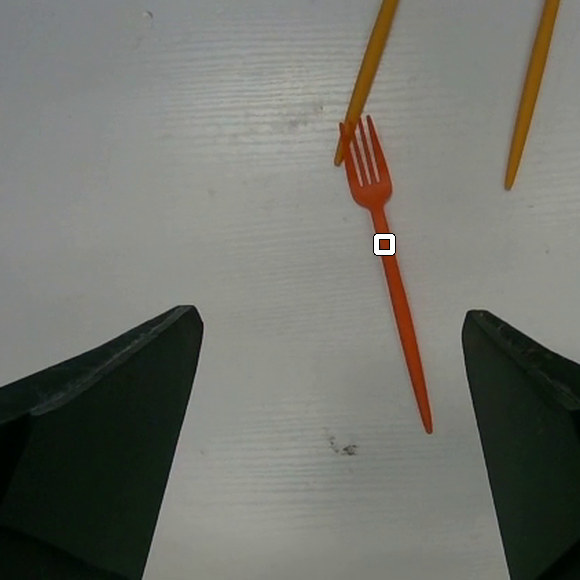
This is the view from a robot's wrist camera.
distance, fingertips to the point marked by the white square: 14.7 cm
